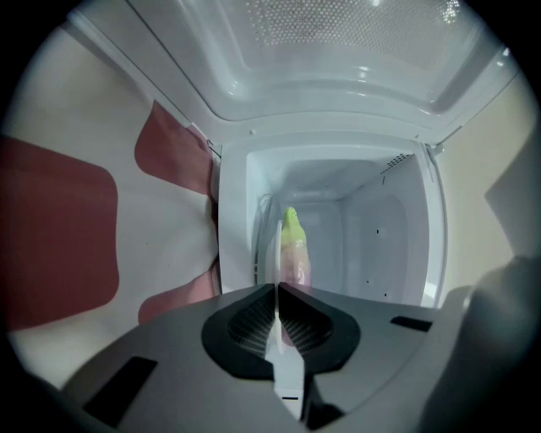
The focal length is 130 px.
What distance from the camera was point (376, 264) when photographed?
19.6 cm

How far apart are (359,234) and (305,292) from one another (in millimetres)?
241

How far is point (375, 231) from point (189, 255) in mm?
280

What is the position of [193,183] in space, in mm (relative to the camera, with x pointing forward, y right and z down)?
(98, -67, -31)

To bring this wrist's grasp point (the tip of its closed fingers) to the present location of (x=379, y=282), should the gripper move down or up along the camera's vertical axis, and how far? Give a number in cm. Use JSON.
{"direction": "down", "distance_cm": 6.3}

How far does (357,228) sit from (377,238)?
7.1 cm

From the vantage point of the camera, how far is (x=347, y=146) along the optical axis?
9.7 cm

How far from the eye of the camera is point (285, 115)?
0.244 feet

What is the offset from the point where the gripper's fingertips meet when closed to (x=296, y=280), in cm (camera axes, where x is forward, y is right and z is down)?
(1.6, 1.7, 1.1)

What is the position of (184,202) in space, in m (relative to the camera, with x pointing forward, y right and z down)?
(0.088, -0.068, -0.013)

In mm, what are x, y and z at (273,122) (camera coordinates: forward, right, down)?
(80, 1, -71)

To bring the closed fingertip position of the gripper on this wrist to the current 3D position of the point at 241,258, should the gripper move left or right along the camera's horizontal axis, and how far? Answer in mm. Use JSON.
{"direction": "left", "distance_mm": 34}

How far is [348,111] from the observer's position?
6.5 centimetres

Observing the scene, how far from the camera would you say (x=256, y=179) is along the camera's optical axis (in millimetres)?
131

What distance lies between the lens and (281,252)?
132 millimetres

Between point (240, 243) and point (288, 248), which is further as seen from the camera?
point (288, 248)

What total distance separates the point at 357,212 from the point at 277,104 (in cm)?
27.5

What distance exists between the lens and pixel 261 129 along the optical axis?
0.087 m

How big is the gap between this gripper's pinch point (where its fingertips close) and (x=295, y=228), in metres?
0.053

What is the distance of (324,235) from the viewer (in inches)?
13.21

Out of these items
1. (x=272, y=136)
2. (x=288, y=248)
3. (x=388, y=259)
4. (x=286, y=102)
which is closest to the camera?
(x=286, y=102)

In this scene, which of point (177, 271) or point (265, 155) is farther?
point (265, 155)

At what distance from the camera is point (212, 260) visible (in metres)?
0.116

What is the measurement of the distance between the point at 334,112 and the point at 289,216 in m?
0.102

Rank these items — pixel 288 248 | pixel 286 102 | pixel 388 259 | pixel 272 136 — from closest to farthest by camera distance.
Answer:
pixel 286 102, pixel 272 136, pixel 288 248, pixel 388 259

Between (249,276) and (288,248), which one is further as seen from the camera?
(288,248)

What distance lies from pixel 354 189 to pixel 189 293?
30.3 centimetres
